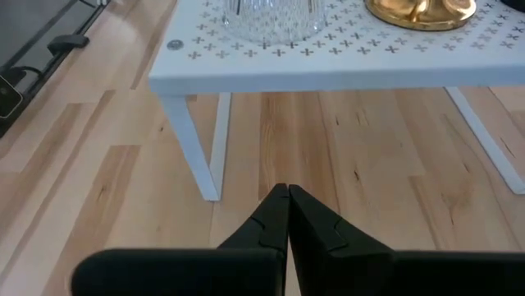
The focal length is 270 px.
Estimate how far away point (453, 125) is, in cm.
31.5
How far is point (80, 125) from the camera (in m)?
0.325
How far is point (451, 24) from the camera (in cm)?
15.5
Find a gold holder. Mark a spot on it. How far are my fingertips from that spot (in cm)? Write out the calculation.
Where the fingertips would meet: pixel (288, 196), depth ≈ 10.9 cm
Gold holder: pixel (416, 15), depth ≈ 15.6 cm
Forward = object depth - fingertip depth = 15.6 - 10.9 = 4.7 cm
Right of the fingertips ≈ 8.0 cm
Down from the fingertips ≈ -9.8 cm
Straight-line distance = √(forward² + right² + down²) = √(4.7² + 8.0² + (-9.8)²) = 13.5 cm
